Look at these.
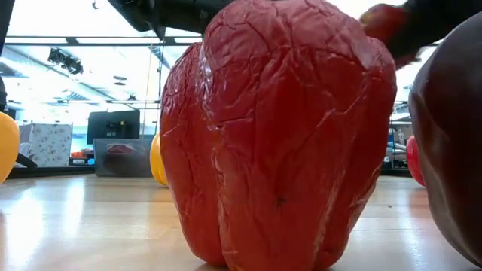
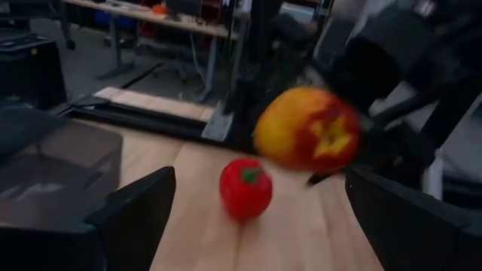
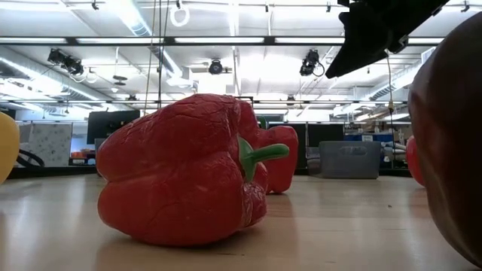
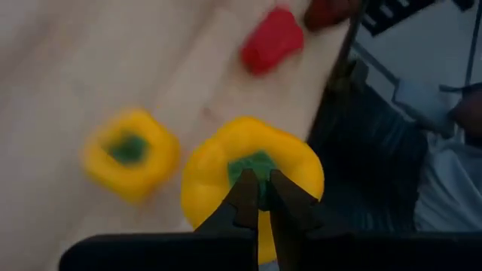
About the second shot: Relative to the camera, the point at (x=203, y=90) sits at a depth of 270.5 cm.
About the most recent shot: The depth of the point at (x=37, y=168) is 22.7 cm.
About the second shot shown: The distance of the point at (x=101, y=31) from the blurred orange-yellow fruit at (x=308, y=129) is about 459.6 cm.
